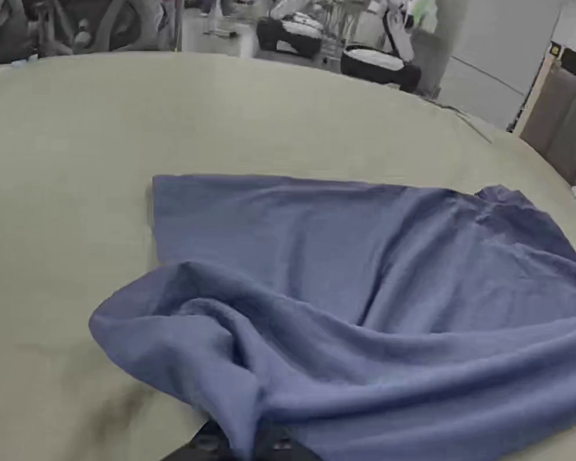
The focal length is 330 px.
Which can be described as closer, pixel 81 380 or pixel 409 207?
pixel 81 380

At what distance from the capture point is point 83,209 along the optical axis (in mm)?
280

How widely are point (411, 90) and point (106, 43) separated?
2.617 metres

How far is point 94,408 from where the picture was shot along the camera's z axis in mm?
153

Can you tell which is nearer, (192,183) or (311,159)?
(192,183)

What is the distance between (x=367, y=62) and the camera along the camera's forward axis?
2.676 metres

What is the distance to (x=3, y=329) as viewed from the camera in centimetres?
16.9

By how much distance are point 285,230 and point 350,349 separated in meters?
0.122

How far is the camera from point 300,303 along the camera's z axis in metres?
0.214

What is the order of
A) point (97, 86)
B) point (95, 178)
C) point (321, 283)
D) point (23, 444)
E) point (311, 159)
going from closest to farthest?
1. point (23, 444)
2. point (321, 283)
3. point (95, 178)
4. point (311, 159)
5. point (97, 86)

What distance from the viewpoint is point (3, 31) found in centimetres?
89.5

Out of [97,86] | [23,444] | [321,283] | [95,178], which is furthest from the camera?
[97,86]

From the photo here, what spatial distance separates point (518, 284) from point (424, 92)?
3441 mm

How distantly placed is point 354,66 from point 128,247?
118.35 inches

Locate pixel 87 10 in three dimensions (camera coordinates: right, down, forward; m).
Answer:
(-0.654, -0.817, 0.870)

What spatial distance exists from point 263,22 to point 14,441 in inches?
153.11

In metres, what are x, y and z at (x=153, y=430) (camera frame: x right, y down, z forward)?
(-0.076, 0.114, 0.155)

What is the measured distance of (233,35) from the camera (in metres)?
3.813

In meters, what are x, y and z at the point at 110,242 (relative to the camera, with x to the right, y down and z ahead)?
(-0.152, 0.007, 0.257)

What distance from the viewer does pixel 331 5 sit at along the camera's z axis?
11.103 feet

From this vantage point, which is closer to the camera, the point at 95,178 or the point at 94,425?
the point at 94,425

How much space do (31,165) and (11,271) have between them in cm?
18.3

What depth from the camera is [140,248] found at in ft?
0.852
